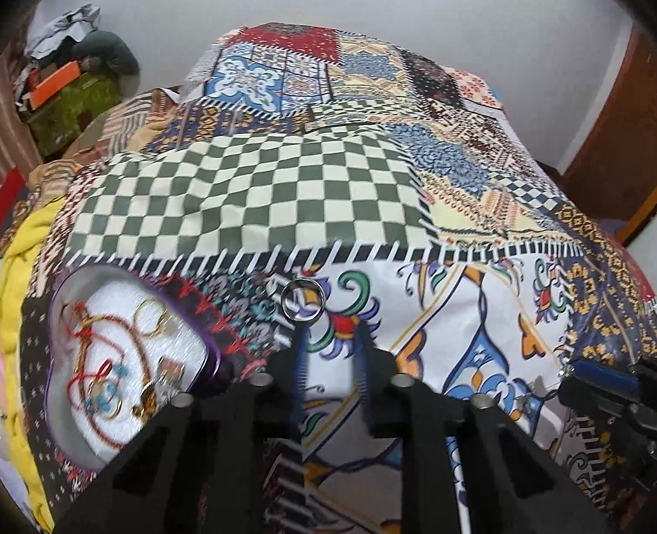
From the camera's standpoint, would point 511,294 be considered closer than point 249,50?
Yes

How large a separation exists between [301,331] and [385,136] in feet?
0.569

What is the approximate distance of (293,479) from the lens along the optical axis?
0.084 metres

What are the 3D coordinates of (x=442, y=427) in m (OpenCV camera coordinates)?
(0.030, 0.043, 0.057)

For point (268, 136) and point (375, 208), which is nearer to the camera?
point (375, 208)

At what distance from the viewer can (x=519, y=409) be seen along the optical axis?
11.0 centimetres

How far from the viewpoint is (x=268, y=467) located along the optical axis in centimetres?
8.7

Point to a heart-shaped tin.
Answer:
(58,331)

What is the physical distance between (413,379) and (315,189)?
109mm

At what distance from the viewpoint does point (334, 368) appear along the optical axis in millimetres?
114

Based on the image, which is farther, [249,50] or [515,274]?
[249,50]

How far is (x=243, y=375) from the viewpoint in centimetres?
11.0

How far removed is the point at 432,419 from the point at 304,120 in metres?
0.357

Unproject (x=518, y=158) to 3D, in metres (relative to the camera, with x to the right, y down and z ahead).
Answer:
(0.382, -0.217, 0.396)

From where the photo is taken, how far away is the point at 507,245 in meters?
0.141

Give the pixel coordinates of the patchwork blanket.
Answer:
(263, 193)

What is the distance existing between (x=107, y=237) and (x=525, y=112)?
1991 mm

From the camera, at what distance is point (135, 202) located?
0.453 ft

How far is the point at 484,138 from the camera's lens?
414mm

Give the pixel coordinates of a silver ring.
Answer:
[303,299]
